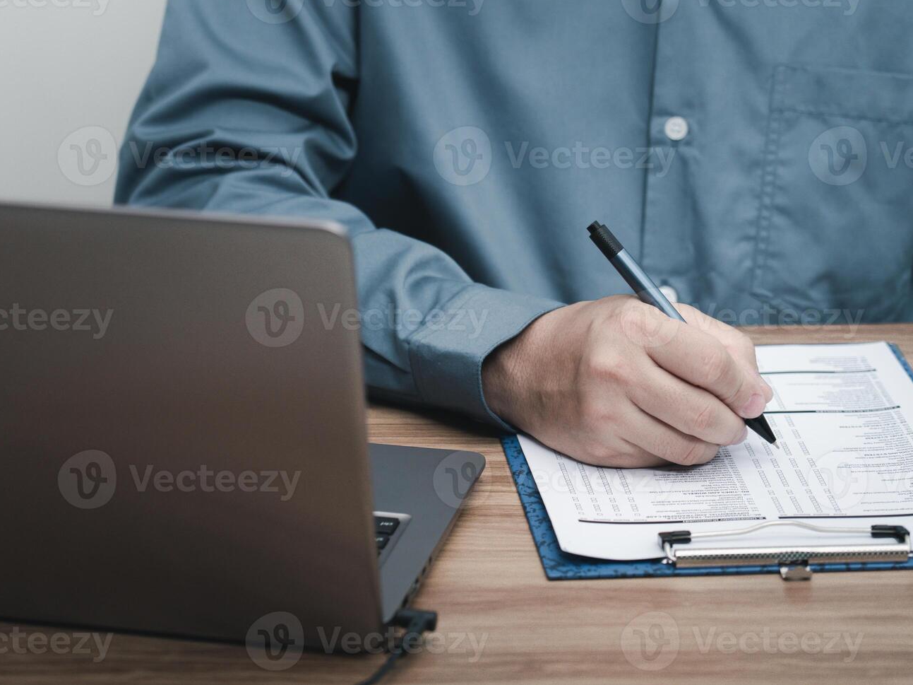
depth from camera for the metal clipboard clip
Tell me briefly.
The depth of the metal clipboard clip is 62 centimetres.

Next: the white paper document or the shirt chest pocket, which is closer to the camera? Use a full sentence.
Of the shirt chest pocket and the white paper document, the one nearer the lens is the white paper document.

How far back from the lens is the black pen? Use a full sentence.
In this image, the depth of the black pen is roughly 70 centimetres.

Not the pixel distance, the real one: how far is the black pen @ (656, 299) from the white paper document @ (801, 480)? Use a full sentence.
In the real scene, the black pen @ (656, 299) and the white paper document @ (801, 480) are separated by 11 centimetres, point to point.

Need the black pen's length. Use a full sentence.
A ruler laid along the black pen would read about 14 centimetres.

